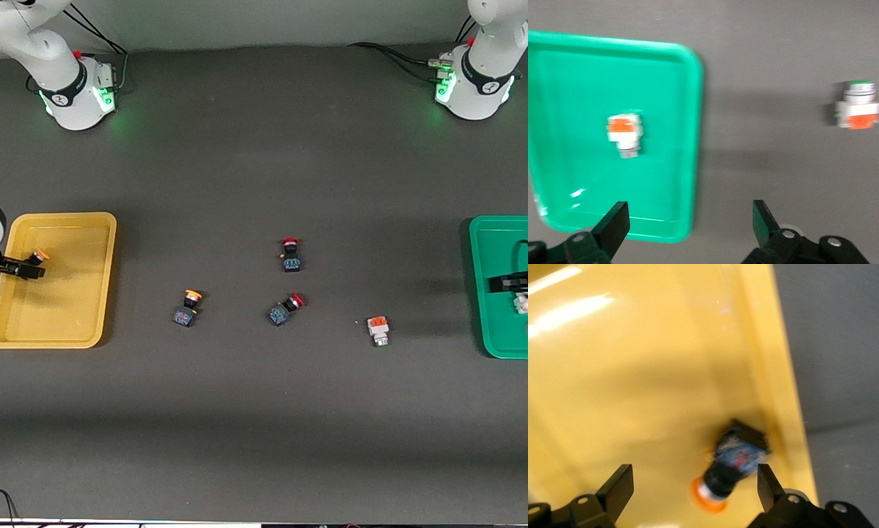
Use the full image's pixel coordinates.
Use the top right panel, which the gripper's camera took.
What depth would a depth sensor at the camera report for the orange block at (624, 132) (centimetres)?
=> 30 cm
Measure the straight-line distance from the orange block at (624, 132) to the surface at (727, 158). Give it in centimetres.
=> 16 cm
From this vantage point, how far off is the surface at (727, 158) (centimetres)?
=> 34 cm
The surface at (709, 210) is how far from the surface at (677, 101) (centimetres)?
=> 21 cm
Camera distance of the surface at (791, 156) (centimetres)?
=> 34 cm
